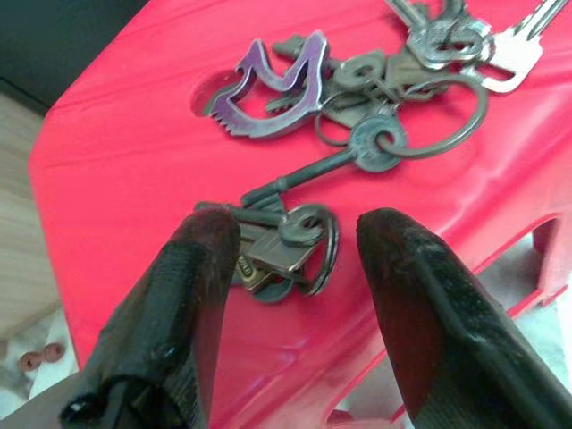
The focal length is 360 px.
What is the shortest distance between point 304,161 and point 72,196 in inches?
5.54

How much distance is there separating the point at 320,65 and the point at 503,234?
90mm

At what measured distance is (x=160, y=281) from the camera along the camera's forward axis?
0.063 metres

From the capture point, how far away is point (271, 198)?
0.439ft

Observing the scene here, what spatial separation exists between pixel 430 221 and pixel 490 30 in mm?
67

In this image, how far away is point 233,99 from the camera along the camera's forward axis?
0.167m

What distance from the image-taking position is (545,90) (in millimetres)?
110

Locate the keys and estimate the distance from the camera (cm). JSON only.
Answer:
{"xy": [357, 134], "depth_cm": 11.9}

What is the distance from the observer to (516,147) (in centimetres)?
10.8

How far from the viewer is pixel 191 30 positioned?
222 mm

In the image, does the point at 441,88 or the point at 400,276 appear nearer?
the point at 400,276

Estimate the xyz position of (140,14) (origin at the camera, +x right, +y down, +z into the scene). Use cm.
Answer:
(-10.3, -14.2, 26.0)

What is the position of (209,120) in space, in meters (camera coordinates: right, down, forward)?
(-0.036, -0.044, 0.175)

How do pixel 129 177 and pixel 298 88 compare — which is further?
pixel 129 177

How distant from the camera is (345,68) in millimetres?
136

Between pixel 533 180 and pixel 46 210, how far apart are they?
0.234m

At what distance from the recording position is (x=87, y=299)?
0.526ft

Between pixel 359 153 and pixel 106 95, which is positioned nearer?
pixel 359 153
